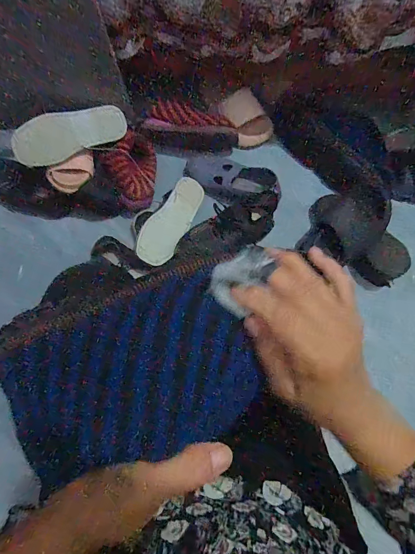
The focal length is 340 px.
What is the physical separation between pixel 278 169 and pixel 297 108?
0.146 m

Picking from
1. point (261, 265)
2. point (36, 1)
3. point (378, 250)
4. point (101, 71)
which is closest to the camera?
point (261, 265)

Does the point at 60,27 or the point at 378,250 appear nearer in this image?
the point at 60,27

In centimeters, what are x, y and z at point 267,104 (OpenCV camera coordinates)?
(13.9, -40.1, 78.6)

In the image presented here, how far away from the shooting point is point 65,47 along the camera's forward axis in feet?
1.992

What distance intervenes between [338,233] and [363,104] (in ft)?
0.974

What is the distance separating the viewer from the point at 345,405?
0.249 m

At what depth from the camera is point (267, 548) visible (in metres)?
0.241

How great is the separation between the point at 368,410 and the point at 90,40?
718 millimetres

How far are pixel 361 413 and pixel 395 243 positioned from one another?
1.999 ft

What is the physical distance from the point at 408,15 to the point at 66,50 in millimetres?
669

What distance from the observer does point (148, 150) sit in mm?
755

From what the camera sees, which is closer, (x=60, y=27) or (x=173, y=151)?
(x=60, y=27)

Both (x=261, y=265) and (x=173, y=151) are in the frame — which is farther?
(x=173, y=151)

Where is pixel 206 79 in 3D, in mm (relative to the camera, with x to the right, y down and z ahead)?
(-3, -426, 727)

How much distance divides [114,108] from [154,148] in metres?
0.110

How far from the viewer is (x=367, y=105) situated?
772mm

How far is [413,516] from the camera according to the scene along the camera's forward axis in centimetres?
23.9

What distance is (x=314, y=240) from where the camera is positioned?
2.648ft

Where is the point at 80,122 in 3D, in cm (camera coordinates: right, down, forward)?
(-26.6, -32.3, 70.5)

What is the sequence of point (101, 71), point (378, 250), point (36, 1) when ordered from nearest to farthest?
point (36, 1) → point (101, 71) → point (378, 250)

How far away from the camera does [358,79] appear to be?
0.748m

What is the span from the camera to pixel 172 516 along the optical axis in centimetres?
26.6
